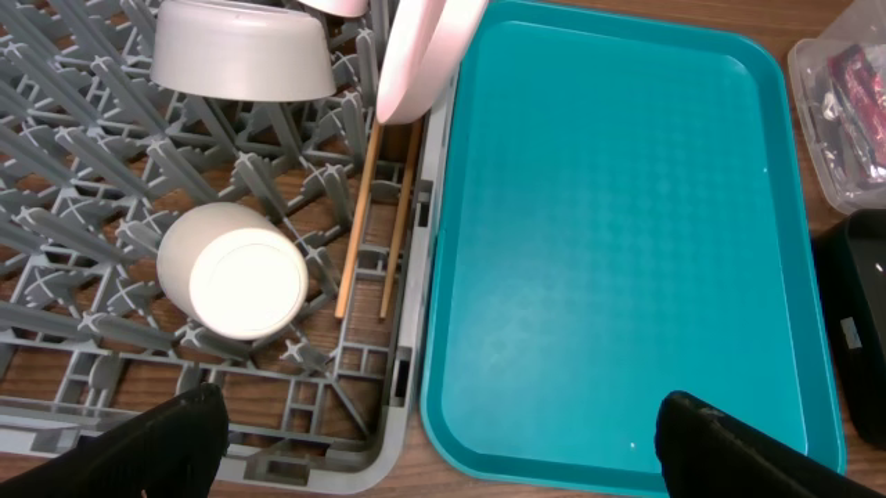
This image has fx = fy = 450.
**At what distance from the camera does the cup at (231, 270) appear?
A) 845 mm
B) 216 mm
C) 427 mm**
B)

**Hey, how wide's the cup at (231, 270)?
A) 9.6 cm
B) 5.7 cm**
B)

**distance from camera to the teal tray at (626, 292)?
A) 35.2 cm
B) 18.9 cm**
A)

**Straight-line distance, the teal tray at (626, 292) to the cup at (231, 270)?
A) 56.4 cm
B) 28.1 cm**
B)

